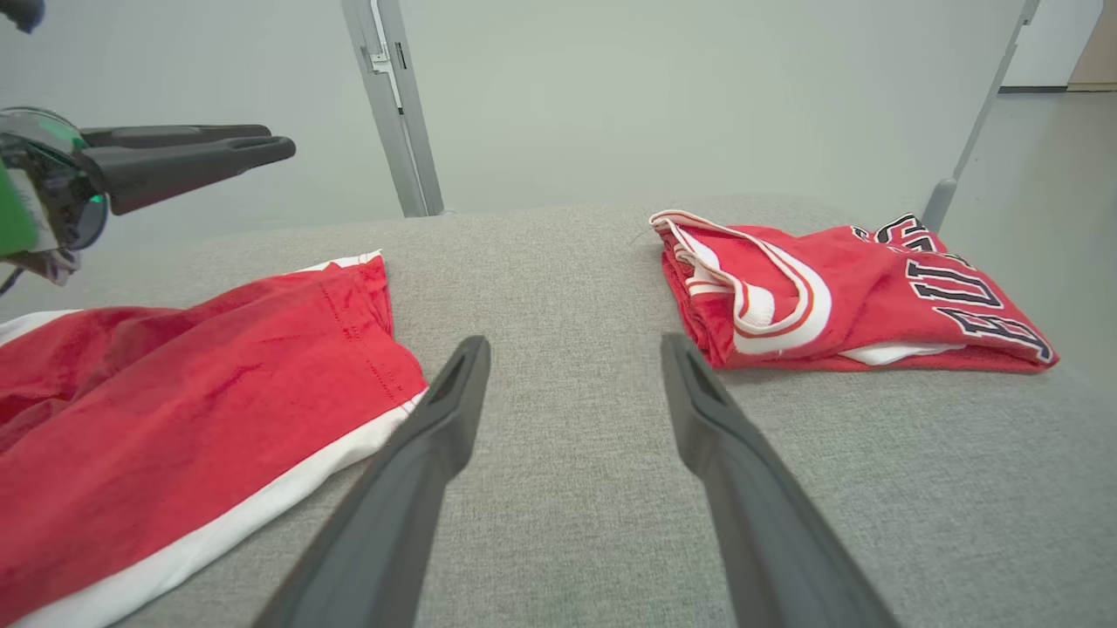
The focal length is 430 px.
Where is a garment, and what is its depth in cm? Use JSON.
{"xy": [847, 297], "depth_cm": 23.4}
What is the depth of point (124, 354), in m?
0.225
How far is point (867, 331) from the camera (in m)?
0.226
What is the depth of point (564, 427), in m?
0.213
